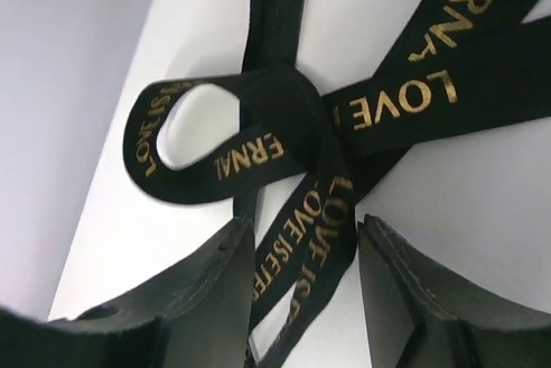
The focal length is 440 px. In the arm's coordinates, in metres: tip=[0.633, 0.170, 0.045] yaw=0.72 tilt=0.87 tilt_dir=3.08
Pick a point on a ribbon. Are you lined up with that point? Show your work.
Ribbon: pixel (319, 139)
Spot straight below the gripper: (337, 205)
Offset right in the picture ≈ -0.011 m
Offset up in the picture ≈ 0.023 m
Picture right, in the arm's axes = (cos(yaw), sin(yaw)) = (cos(0.72), sin(0.72)) = (0.752, 0.659)
Picture up, in the arm's axes = (-sin(yaw), cos(yaw)) = (-0.659, 0.752)
Move = offset right × picture right + offset up × picture up = -0.011 × (0.752, 0.659) + 0.023 × (-0.659, 0.752) = (-0.023, 0.010) m
Goal = tip + move = (0.633, 0.170) + (-0.023, 0.010) = (0.610, 0.180) m
Length of the move = √((-0.023)² + 0.010²) = 0.025 m
Lined up (within 0.02 m)? 0.025 ≥ 0.02, so no
